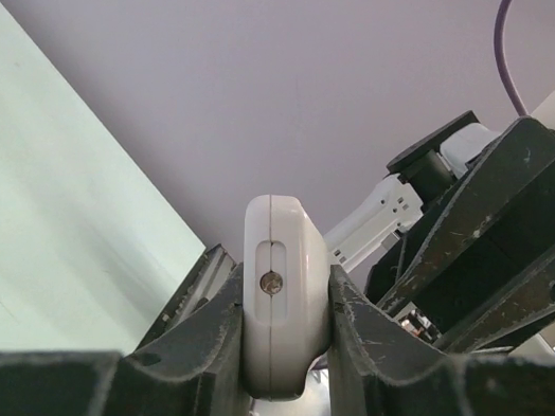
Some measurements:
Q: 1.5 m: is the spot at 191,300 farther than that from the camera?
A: No
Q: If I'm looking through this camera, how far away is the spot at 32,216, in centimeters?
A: 47.9 cm or so.
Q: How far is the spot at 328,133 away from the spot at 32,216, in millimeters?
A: It's about 484 mm.
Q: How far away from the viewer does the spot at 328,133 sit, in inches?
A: That's 31.2 in.
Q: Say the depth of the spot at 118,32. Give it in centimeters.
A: It's roughly 77.9 cm from the lens.
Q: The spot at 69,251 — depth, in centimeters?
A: 49.2 cm or so.
